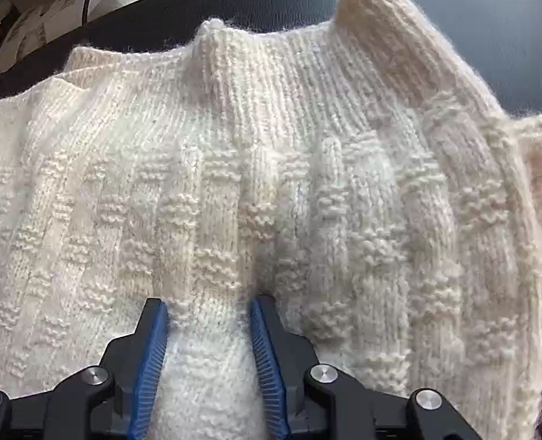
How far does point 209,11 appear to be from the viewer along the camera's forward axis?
0.790 feet

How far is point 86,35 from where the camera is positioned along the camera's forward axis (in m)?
0.298

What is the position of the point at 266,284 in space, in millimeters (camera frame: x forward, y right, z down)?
(132, -1, 24)

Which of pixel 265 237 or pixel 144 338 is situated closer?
pixel 144 338

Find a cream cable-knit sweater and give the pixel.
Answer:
[217,157]

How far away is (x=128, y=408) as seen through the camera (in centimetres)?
6.8

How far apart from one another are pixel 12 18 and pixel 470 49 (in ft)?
3.665

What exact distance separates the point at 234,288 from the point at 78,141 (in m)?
0.118

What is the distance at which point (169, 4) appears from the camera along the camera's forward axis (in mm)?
266

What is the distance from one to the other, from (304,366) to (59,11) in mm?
763

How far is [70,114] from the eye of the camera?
0.598ft

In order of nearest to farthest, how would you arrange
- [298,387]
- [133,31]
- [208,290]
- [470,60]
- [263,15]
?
[298,387] < [208,290] < [470,60] < [263,15] < [133,31]

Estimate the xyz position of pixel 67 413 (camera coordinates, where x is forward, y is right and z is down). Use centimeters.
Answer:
(5.9, -4.2, 4.3)

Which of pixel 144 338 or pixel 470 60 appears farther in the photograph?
pixel 470 60

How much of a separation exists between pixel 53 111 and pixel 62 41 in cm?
21.4

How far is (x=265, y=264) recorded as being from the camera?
134 millimetres

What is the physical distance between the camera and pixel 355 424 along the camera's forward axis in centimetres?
6.7

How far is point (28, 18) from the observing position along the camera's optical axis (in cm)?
58.8
